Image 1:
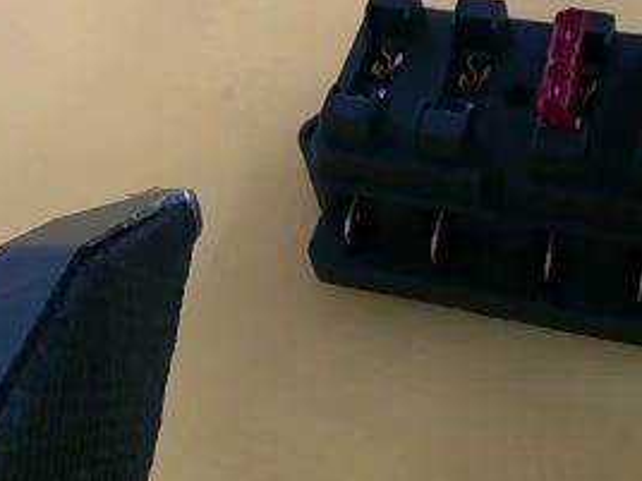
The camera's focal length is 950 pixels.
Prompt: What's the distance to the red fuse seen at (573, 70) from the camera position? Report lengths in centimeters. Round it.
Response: I'd estimate 13 centimeters.

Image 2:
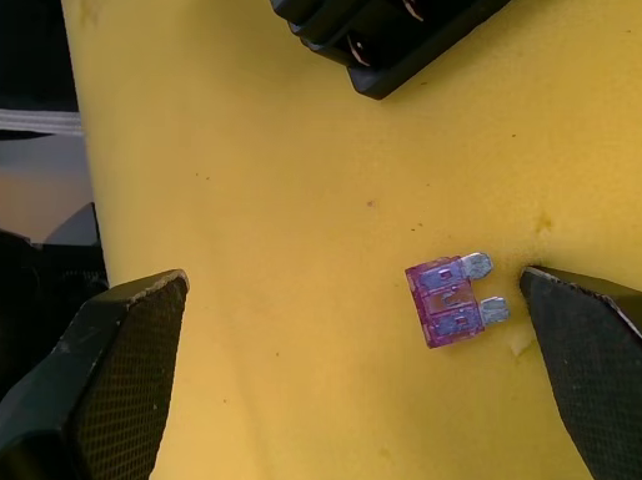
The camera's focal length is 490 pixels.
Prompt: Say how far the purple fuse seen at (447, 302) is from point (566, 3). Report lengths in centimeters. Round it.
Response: It comes to 6 centimeters.

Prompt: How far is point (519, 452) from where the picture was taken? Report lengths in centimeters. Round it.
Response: Roughly 10 centimeters from the viewpoint.

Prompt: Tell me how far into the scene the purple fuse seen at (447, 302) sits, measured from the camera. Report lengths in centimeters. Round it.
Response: The depth is 10 centimeters.

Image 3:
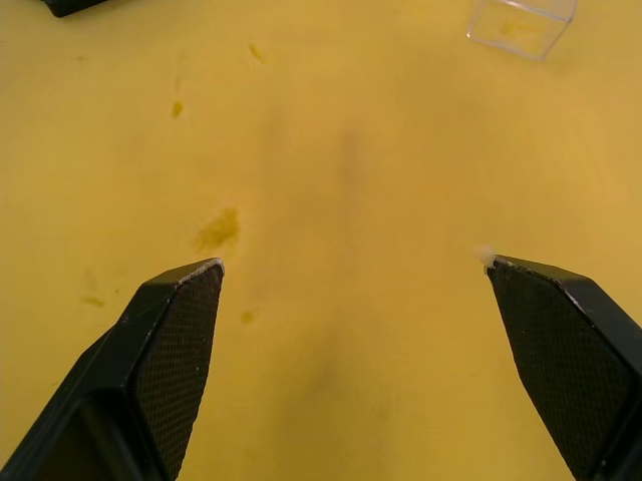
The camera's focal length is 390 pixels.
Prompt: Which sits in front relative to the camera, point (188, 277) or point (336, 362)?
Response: Point (188, 277), it seems.

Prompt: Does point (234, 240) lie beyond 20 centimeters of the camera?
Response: no

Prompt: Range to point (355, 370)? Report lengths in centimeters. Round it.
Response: Around 12 centimeters.

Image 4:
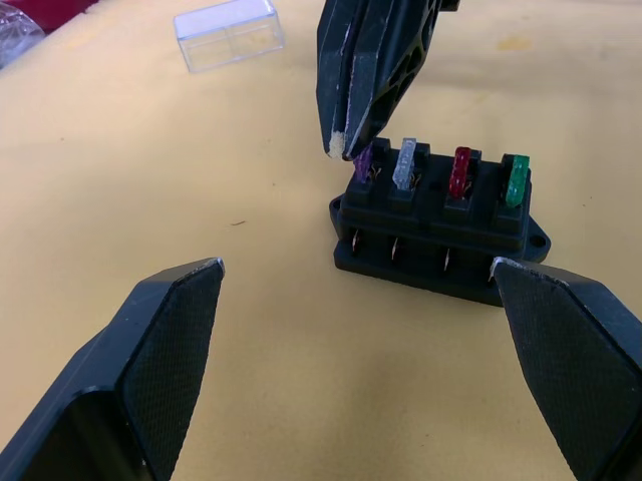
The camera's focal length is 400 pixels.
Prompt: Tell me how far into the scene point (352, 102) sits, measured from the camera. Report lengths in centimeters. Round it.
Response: Point (352, 102) sits about 11 centimeters away.

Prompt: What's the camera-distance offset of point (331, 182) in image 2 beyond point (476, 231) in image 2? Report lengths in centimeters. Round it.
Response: It's 3 centimeters farther away.

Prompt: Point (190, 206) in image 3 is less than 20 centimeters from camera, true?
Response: yes

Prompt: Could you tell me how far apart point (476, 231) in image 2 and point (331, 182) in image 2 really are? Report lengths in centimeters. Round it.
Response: I get 4 centimeters.

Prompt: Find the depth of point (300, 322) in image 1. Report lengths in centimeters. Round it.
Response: It's roughly 16 centimeters from the lens.

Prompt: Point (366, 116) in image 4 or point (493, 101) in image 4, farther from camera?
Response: Point (493, 101) in image 4, it's more distant.

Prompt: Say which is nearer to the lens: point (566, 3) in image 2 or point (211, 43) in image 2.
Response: Point (566, 3) in image 2 is closest.

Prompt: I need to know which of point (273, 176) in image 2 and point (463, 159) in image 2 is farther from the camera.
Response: point (273, 176) in image 2

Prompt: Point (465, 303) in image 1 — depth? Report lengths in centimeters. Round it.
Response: 15 centimeters from the camera.

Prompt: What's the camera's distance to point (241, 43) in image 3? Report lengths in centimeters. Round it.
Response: That's 17 centimeters.

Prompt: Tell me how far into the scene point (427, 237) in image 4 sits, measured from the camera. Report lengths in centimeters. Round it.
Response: Looks like 13 centimeters.

